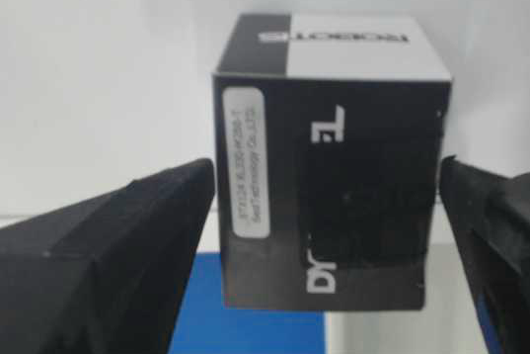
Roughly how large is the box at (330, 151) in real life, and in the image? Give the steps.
True size ≈ 7.4 cm
Endpoints: (327, 309), (333, 16)
Apparent size = √((333 - 327)² + (309 - 16)²) = 293 px
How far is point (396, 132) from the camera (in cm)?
13.4
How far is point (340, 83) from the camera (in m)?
0.129
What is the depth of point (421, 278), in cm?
14.8
